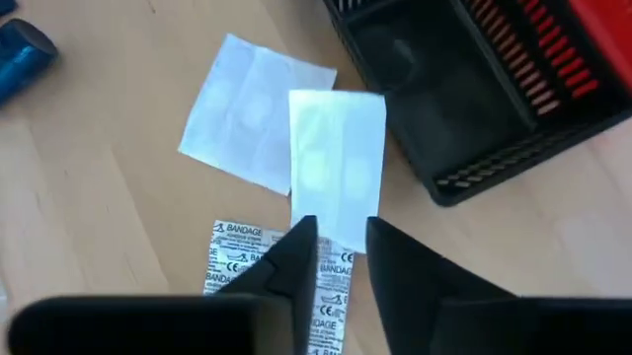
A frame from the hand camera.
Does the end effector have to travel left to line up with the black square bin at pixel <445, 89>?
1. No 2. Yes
1.
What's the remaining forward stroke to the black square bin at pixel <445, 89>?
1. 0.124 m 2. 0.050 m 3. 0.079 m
1.
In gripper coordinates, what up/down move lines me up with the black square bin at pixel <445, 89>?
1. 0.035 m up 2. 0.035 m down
1.
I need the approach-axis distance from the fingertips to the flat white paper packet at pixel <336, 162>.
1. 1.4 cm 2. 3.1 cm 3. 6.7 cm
3.
